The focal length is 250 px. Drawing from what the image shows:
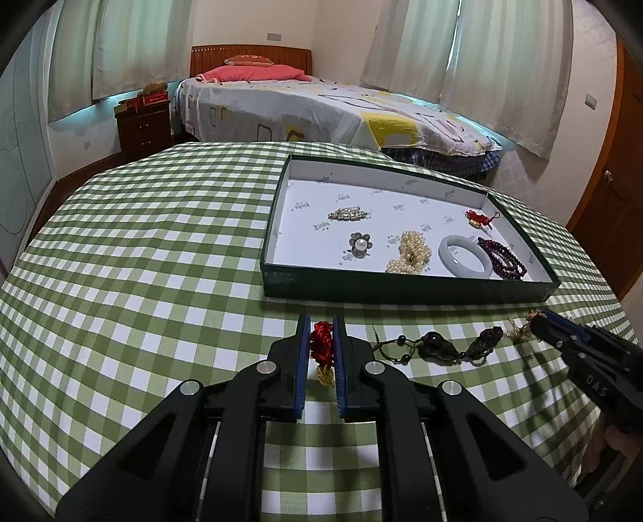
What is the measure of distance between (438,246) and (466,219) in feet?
0.365

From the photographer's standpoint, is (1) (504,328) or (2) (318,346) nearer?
(2) (318,346)

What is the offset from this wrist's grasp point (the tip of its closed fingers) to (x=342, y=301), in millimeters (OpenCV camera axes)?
(16, -3, 55)

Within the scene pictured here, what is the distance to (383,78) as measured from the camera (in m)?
1.624

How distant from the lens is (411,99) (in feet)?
5.137

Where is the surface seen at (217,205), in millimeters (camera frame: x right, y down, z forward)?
(-120, -62, 262)

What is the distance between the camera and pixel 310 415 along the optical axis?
12.1 cm

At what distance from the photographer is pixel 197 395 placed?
62 millimetres

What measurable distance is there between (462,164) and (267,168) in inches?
39.95

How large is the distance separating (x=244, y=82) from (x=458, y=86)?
1531mm

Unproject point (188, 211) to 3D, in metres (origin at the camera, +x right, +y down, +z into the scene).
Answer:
(-0.150, -0.054, 0.246)

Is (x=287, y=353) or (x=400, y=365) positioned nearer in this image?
(x=287, y=353)

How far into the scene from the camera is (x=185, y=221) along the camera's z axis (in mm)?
234

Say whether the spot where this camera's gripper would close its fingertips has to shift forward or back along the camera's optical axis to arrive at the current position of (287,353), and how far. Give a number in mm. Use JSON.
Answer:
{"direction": "back", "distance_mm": 42}

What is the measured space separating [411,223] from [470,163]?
110.4 centimetres

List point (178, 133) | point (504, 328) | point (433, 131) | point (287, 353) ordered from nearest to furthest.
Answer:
point (287, 353), point (504, 328), point (433, 131), point (178, 133)

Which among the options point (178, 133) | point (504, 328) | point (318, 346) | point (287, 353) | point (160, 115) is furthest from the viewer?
point (178, 133)

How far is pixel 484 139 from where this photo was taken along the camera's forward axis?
3.810 feet

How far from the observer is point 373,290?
17.5 centimetres

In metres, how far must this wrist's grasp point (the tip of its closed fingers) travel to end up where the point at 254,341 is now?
0.052

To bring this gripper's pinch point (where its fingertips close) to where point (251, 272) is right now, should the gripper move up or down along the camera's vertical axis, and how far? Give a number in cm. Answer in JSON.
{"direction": "up", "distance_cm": 2.4}

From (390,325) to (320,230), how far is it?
0.388 ft

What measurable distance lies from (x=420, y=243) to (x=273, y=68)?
2.188 metres

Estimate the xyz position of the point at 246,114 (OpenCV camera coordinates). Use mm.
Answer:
(-285, -551, 798)

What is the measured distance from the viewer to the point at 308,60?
7.000 ft

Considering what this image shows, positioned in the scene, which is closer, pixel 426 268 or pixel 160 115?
pixel 426 268

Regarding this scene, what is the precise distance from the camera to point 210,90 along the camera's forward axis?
106.1 cm
